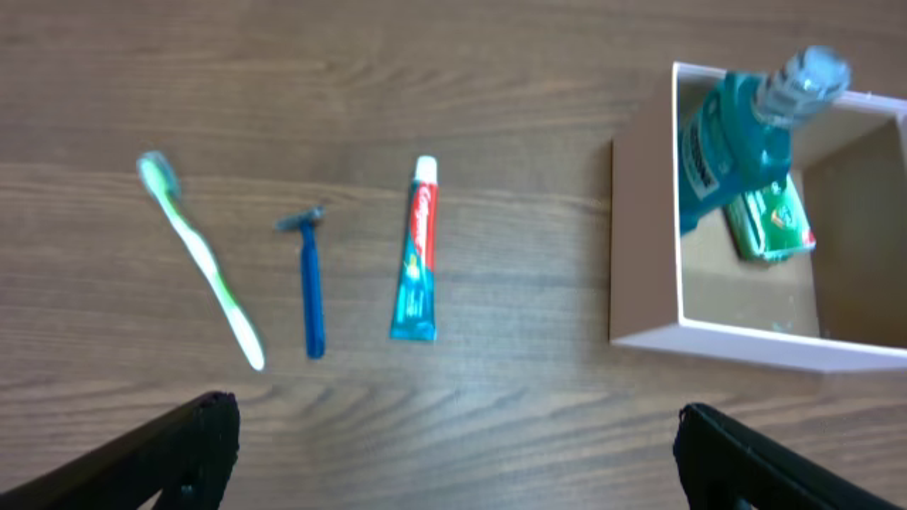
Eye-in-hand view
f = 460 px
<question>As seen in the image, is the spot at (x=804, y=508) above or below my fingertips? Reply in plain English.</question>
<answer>In the image, the spot at (x=804, y=508) is below the fingertips.</answer>
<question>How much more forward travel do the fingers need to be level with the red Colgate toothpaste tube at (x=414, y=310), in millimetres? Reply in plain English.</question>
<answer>The along-axis distance from the fingertips to the red Colgate toothpaste tube at (x=414, y=310) works out to 221 millimetres.</answer>
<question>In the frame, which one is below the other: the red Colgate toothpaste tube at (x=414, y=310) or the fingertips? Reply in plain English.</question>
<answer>In the frame, the fingertips are below the red Colgate toothpaste tube at (x=414, y=310).</answer>
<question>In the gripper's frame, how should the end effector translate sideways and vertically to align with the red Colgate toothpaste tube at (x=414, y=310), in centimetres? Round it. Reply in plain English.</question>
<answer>Aligning the claw with the red Colgate toothpaste tube at (x=414, y=310) in the gripper frame takes 3 centimetres left and 12 centimetres down.</answer>
